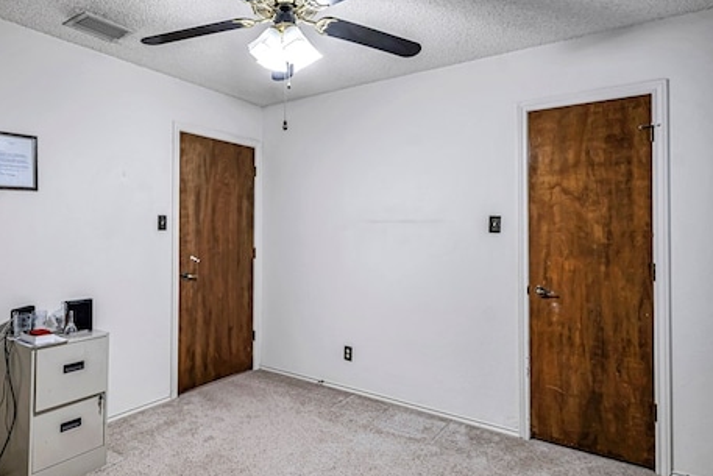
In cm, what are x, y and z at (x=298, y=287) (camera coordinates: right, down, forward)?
(-52, 44, 413)

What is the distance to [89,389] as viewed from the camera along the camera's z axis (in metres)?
2.44

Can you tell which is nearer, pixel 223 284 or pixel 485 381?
pixel 485 381

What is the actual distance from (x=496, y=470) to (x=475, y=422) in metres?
0.58

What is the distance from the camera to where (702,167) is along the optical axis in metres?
2.59

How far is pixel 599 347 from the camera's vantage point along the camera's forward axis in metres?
2.87

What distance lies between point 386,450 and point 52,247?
7.73ft

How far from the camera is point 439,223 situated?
11.1 feet

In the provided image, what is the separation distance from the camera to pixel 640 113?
2717mm

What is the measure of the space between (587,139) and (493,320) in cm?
125

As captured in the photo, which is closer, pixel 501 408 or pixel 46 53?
pixel 46 53

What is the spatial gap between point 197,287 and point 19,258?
135 cm

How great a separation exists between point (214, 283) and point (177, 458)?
59.8 inches

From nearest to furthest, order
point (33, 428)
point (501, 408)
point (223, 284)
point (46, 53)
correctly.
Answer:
point (33, 428) → point (46, 53) → point (501, 408) → point (223, 284)

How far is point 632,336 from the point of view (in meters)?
2.78

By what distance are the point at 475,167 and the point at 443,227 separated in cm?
46

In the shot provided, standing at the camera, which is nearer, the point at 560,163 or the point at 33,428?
the point at 33,428

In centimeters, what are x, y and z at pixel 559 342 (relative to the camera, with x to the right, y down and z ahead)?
(122, 63, 299)

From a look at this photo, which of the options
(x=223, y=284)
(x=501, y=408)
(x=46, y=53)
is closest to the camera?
(x=46, y=53)

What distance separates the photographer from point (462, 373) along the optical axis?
331 centimetres

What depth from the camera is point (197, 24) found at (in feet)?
8.25

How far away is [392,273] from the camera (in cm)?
362

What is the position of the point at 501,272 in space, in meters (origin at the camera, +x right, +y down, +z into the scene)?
(0.93, 0.22, 3.15)
